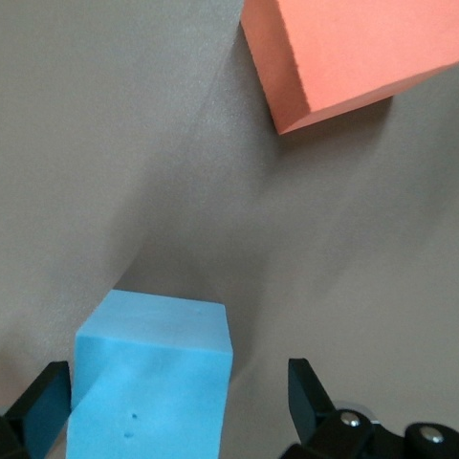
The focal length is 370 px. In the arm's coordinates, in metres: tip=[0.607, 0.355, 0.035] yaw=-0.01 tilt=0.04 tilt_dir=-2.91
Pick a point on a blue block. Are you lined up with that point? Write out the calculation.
Blue block: at (153, 373)
Going straight down, the gripper lands at: (179, 365)
Error right in the image: about -0.008 m
Error up in the image: about 0.009 m, ignoring height (the point only appears below the landing spot because of the viewpoint)
Image right, in the arm's axes = (cos(yaw), sin(yaw)) = (cos(-0.01), sin(-0.01)) = (1.000, -0.010)
Image up, in the arm's axes = (-sin(yaw), cos(yaw)) = (0.010, 1.000)
Move = error right * image right + error up * image up = -0.008 * (1.000, -0.010) + 0.009 * (0.010, 1.000) = (-0.008, 0.009) m
Target = tip + move = (0.607, 0.355) + (-0.008, 0.009) = (0.599, 0.364) m
Distance to move = sqrt((-0.008)^2 + 0.009^2) = 0.012 m
Lined up (within 0.02 m)? 0.012 < 0.02, so yes
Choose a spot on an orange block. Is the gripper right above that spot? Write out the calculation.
Orange block: at (354, 57)
Going straight down, the gripper lands at: (179, 365)
Error right in the image: about 0.065 m
Error up in the image: about 0.123 m
Image right, in the arm's axes = (cos(yaw), sin(yaw)) = (cos(-0.01), sin(-0.01)) = (1.000, -0.010)
Image up, in the arm's axes = (-sin(yaw), cos(yaw)) = (0.010, 1.000)
Move = error right * image right + error up * image up = 0.065 * (1.000, -0.010) + 0.123 * (0.010, 1.000) = (0.066, 0.122) m
Target = tip + move = (0.607, 0.355) + (0.066, 0.122) = (0.673, 0.477) m
Distance to move = sqrt(0.066^2 + 0.122^2) = 0.139 m
Lined up (within 0.02 m)? 0.139 >= 0.02, so no
